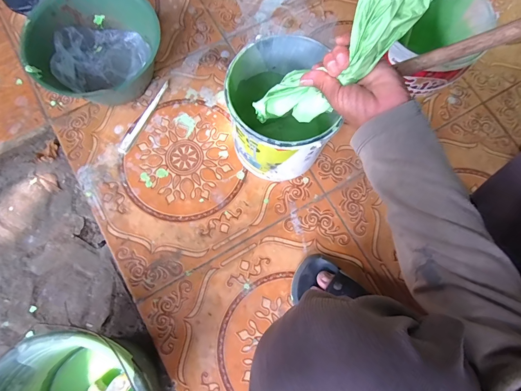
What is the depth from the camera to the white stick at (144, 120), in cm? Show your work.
Edges: (168, 80), (120, 153)
Physical size across the line of sight ≈ 17.6 cm
Size in pixels = √((168 − 120)² + (153 − 80)²) = 87 px
Focal length ≈ 300 px
Distance from the camera = focal length × physical size ÷ size in pixels = 300 × 17.6 ÷ 87 = 60.7 cm
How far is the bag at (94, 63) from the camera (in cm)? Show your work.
Edges: (50, 59), (148, 59)
Physical size across the line of sight ≈ 19.7 cm
Size in pixels = 148 − 50 = 98 px
Distance from the camera = focal length × physical size ÷ size in pixels = 300 × 19.7 ÷ 98 = 60.3 cm
